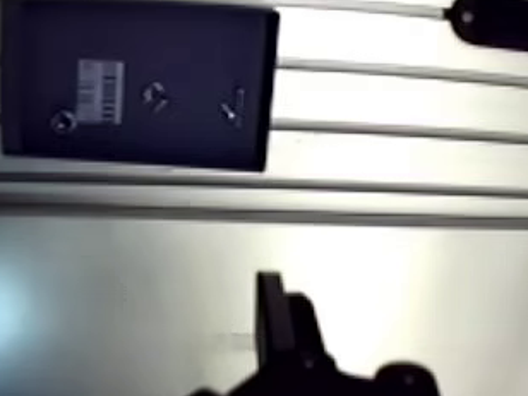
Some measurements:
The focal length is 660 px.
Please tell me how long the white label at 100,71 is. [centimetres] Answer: approx. 5.1 centimetres
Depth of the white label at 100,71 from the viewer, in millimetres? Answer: approx. 503 millimetres
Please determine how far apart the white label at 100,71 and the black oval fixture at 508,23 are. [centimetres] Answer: approx. 32.8 centimetres
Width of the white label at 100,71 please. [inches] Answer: approx. 1.4 inches
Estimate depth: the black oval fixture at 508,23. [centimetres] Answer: approx. 47.2 centimetres
